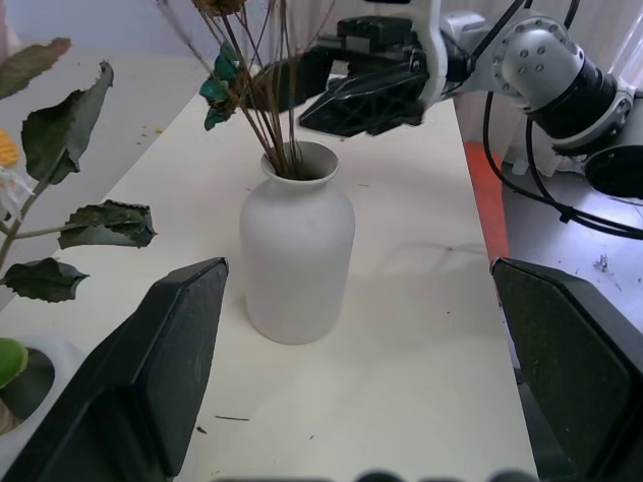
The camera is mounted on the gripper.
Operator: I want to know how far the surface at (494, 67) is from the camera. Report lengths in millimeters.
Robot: 285 mm.
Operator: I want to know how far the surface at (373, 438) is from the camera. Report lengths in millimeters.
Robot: 254 mm.
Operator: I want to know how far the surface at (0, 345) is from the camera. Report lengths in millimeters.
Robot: 120 mm.
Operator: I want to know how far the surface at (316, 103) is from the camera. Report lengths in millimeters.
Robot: 189 mm.
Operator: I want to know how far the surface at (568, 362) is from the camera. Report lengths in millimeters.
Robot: 73 mm.
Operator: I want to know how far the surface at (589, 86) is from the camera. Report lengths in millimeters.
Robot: 286 mm.
